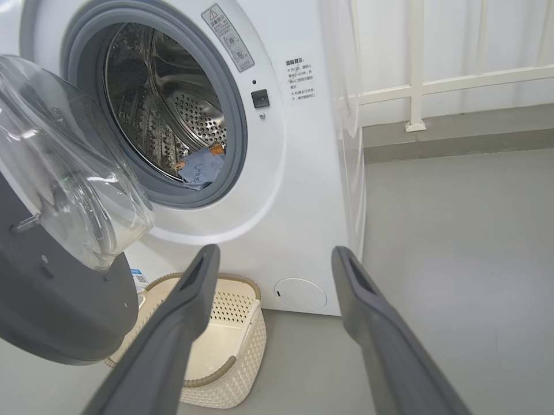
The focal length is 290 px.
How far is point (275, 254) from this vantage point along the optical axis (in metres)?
0.500

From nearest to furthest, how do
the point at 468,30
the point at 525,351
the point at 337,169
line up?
the point at 337,169 < the point at 525,351 < the point at 468,30

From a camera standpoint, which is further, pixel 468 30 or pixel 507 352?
pixel 468 30

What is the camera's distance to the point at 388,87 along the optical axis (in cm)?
104.5

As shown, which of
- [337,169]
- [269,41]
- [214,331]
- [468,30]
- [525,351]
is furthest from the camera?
[468,30]

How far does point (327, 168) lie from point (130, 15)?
32.2cm

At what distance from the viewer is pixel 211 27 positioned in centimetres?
33.4

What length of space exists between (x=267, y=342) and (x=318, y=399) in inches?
5.77

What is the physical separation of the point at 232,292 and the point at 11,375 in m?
0.611

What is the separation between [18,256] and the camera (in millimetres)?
192

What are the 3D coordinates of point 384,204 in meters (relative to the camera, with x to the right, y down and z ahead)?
(0.331, -0.009, 0.876)

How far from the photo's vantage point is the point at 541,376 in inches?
15.86

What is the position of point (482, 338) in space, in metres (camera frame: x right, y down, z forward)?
(0.343, 0.220, 0.472)

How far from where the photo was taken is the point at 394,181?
97.2cm

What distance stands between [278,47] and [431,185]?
2.535 feet

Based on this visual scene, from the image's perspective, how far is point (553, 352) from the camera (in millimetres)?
424

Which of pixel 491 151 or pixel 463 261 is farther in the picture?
pixel 491 151

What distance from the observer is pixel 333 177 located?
38.4cm

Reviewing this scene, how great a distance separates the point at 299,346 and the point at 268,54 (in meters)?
0.499

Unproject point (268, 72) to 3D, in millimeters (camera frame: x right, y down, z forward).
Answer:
(-11, -167, 344)

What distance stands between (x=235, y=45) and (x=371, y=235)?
0.592 metres

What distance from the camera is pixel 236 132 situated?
1.320ft

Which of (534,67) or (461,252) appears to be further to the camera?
(534,67)
